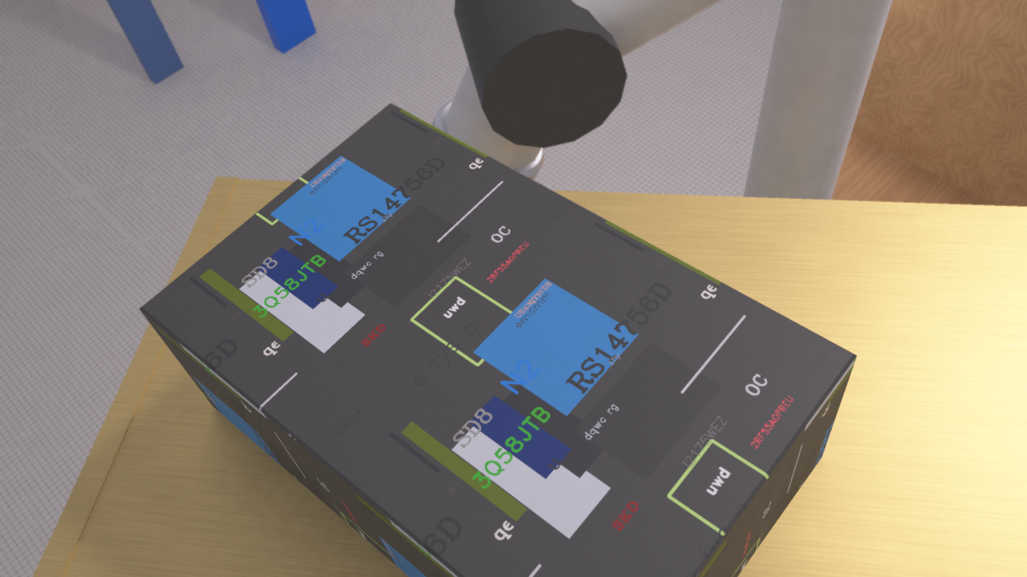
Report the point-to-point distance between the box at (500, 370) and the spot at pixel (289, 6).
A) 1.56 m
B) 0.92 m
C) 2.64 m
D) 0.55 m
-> C
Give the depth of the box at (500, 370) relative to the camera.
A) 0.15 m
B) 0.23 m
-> B
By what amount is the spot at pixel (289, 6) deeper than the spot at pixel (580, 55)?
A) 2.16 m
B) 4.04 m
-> A
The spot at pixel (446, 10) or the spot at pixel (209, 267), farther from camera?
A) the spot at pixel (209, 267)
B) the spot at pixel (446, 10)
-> B
